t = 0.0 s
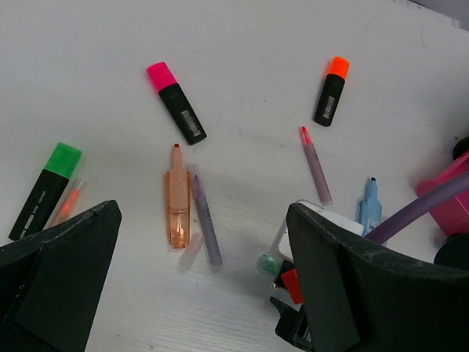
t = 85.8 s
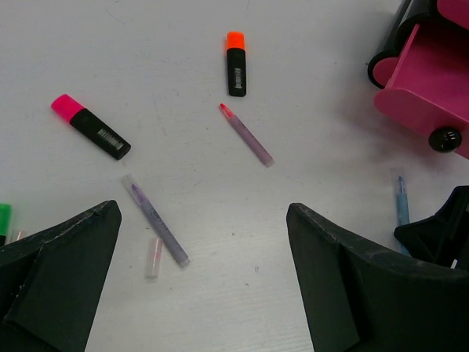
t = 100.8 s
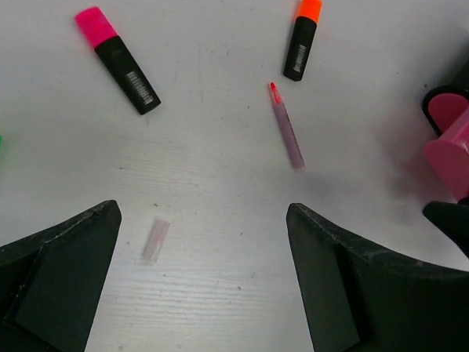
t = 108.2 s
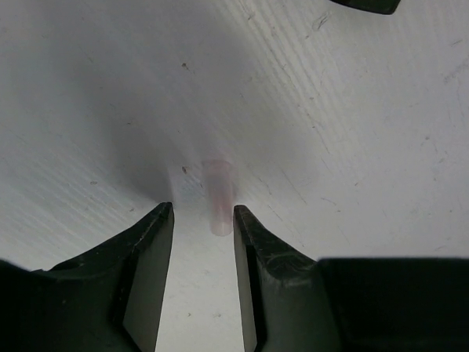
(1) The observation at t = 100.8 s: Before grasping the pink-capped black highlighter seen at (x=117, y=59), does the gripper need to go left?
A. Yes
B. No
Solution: A
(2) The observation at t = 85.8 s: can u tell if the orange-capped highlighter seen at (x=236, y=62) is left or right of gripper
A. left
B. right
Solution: B
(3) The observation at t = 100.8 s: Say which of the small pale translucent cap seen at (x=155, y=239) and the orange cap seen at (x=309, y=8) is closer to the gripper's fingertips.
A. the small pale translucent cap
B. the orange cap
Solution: A
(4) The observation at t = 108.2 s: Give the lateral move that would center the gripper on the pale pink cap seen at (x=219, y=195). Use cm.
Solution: right 0.8 centimeters
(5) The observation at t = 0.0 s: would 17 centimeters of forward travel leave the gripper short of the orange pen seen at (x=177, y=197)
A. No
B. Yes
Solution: A
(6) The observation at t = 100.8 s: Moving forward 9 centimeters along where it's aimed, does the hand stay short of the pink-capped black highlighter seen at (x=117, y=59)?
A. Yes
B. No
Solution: A
